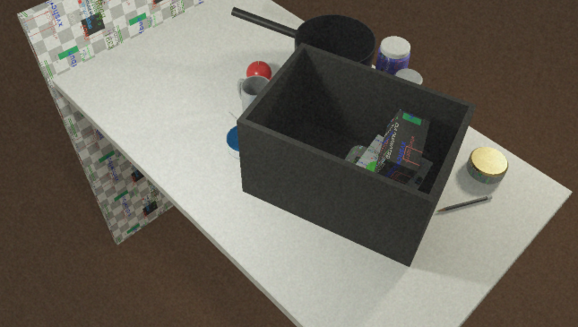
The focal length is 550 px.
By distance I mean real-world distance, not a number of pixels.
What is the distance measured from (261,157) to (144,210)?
3.499ft

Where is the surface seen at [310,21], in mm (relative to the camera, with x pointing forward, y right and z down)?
(1393, 54, -359)

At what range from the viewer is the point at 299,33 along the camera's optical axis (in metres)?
1.381

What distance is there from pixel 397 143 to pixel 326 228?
0.228m

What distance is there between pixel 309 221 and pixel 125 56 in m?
0.695

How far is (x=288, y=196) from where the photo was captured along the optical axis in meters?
1.116

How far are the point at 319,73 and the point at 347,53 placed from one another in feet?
1.054

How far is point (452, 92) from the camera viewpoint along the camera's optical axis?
99.93 inches

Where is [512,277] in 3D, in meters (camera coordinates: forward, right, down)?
(1.951, 0.788, 0.402)

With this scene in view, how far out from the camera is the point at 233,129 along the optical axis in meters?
1.255

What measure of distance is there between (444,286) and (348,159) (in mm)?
316

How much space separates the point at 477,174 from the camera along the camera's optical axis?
1.200 m

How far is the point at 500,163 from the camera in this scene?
1.203m

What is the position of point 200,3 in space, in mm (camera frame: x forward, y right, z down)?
(1607, -258, -467)

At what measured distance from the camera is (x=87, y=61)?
1445 mm

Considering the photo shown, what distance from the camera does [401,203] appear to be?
0.954 meters

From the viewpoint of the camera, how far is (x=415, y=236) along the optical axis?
1.002m

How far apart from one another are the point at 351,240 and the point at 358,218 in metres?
0.085
